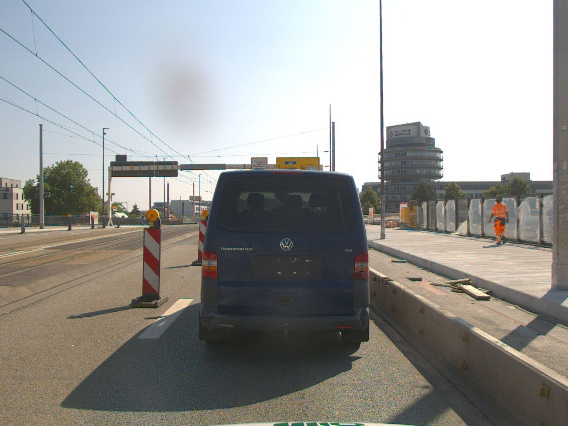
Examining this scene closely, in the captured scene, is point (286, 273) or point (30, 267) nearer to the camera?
point (286, 273)

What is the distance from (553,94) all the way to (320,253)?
6.70 metres

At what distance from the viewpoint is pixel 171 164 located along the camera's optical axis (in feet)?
256

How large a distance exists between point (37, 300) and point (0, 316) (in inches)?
50.8

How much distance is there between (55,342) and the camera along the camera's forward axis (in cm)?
667

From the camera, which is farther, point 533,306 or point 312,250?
point 533,306

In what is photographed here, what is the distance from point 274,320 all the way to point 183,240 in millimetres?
22999

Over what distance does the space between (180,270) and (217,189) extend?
8.95 m

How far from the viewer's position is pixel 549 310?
9.31 meters

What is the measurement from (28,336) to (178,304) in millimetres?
2861

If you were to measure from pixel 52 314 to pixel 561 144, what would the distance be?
896 centimetres

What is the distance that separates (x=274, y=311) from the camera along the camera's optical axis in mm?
5745

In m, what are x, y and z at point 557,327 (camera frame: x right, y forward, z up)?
(3.91, 8.18, -1.56)

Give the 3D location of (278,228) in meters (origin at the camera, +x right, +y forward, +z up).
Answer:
(-0.05, 5.76, -0.15)

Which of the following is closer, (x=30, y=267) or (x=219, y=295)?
(x=219, y=295)

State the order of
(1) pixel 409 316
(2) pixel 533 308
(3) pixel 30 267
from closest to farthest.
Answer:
(1) pixel 409 316, (2) pixel 533 308, (3) pixel 30 267

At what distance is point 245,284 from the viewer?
18.8 ft

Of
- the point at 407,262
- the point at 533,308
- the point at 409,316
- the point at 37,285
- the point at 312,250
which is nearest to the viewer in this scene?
the point at 312,250

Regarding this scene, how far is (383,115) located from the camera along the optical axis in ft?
93.4

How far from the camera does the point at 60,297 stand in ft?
32.5

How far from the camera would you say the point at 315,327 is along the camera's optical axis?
5631 millimetres

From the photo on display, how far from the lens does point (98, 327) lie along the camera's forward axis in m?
7.27

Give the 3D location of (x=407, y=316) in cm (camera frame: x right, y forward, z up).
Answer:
(162, 751, -130)
